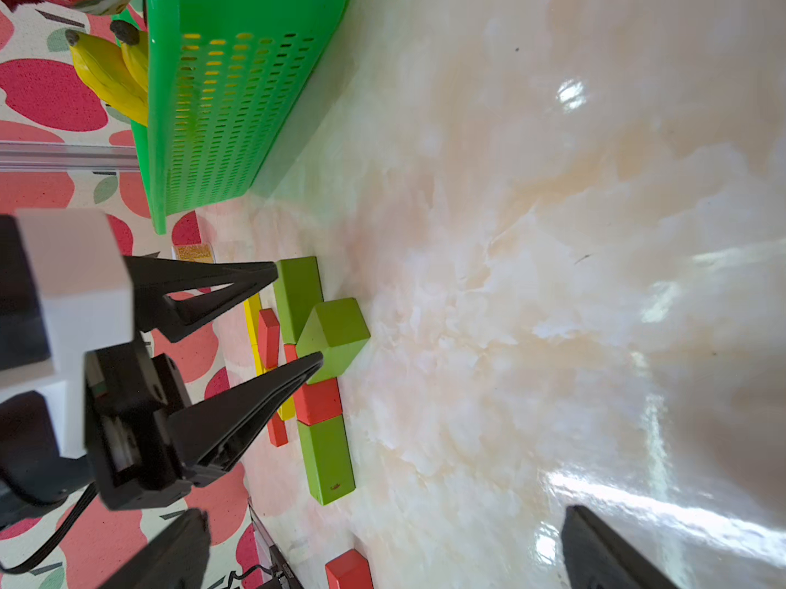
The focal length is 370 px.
the angled green block at pixel column 335, row 338 left-right relation to gripper	left
approach-axis distance from the fingertips to the angled green block at pixel column 335, row 338 (centimeters)	14.2
